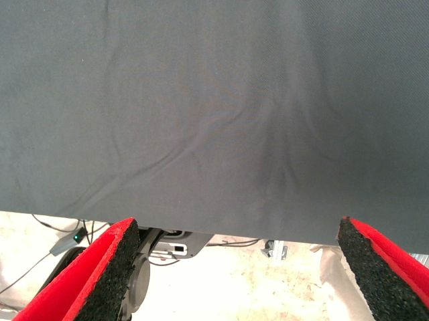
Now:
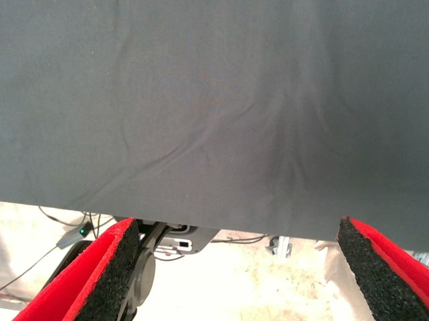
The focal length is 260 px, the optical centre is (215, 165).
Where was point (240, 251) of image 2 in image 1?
[236, 254]
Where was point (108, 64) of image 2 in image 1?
[98, 72]
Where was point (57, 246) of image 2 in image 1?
[50, 253]
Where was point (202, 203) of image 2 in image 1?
[194, 209]
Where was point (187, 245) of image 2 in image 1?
[182, 249]
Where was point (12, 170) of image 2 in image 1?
[2, 179]
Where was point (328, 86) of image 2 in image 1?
[315, 92]
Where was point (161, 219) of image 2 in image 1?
[154, 225]
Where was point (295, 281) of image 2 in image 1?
[291, 283]
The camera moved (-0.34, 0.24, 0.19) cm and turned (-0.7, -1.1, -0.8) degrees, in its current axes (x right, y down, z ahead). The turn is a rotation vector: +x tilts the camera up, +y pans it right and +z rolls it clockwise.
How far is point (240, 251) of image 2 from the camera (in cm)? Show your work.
In image 1: (236, 254)
Lens distortion: small
Without the rotation = (236, 254) rotated by (0.7, 1.1, 0.8) degrees = (240, 251)
Disparity in x = 240 − 240 = 0 px, too small to triangulate
Depth ≈ 160.4 cm
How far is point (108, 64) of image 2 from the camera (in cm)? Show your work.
In image 1: (98, 72)
Lens distortion: small
Without the rotation = (98, 72) rotated by (0.7, 1.1, 0.8) degrees = (105, 68)
Disparity in y = 68 − 64 = 4 px, too small to triangulate
Depth ≈ 21.7 cm
